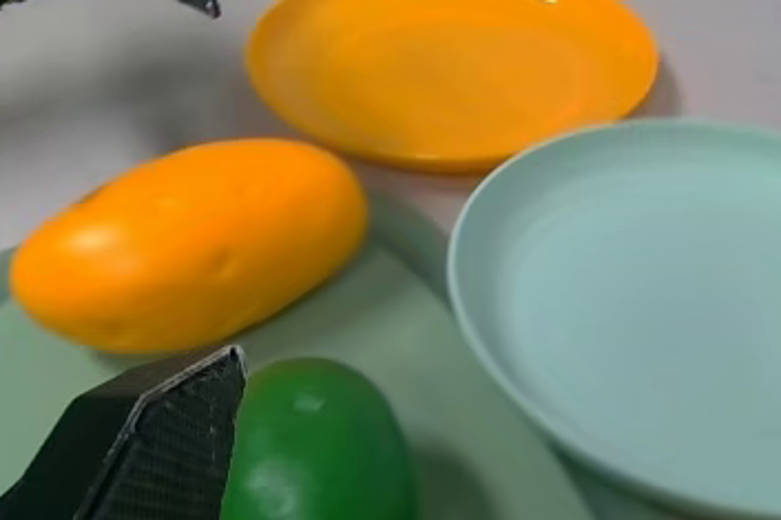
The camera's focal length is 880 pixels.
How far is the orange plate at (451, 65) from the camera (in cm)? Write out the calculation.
True size ≈ 18.3 cm
Edge pixels: (248, 65), (655, 65)
Size in the image = 655 - 248 = 407 px
Distance = focal length * true size / size in the image = 880 * 18.3 / 407 = 39.6 cm
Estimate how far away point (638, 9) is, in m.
0.47
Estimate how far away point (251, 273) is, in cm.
25.9
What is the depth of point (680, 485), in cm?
23.4
